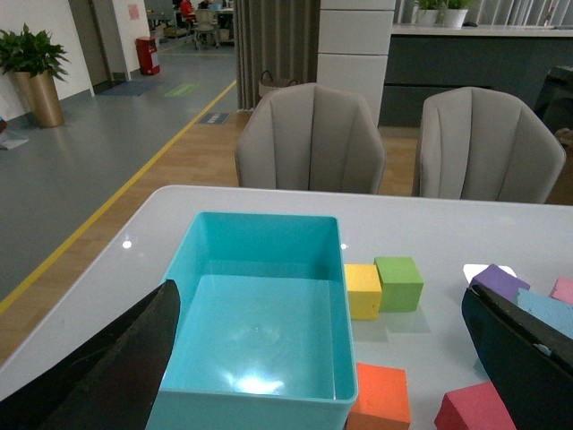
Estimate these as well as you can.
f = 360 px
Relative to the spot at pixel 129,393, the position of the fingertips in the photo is higher.
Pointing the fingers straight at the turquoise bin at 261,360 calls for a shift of 4.1 cm to the left and 33.4 cm down.
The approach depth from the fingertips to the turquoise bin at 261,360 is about 24.4 cm.
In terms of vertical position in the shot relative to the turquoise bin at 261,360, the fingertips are further up.
